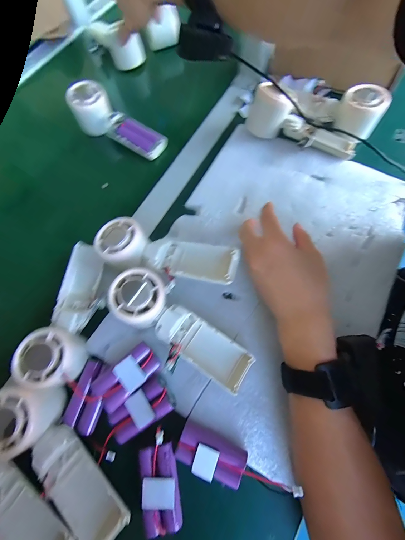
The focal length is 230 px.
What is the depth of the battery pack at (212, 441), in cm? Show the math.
Edge pixels: (180, 437), (243, 471)
Physical size ≈ 6.9 cm
Size in pixels = √((243 - 180)² + (471 - 437)²) = 72 px
Distance = focal length × physical size / size in pixels = 230 × 6.9 / 72 = 22.0 cm
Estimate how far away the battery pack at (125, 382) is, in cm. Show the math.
Edge pixels: (95, 397), (149, 348)
Physical size ≈ 7.7 cm
Size in pixels = √((149 - 95)² + (397 - 348)²) = 73 px
Distance = focal length × physical size / size in pixels = 230 × 7.7 / 73 = 24.3 cm
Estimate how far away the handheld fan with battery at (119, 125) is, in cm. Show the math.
Edge pixels: (67, 88), (155, 159)
Physical size ≈ 18.8 cm
Size in pixels = √((155 - 67)² + (159 - 88)²) = 113 px
Distance = focal length × physical size / size in pixels = 230 × 18.8 / 113 = 38.3 cm
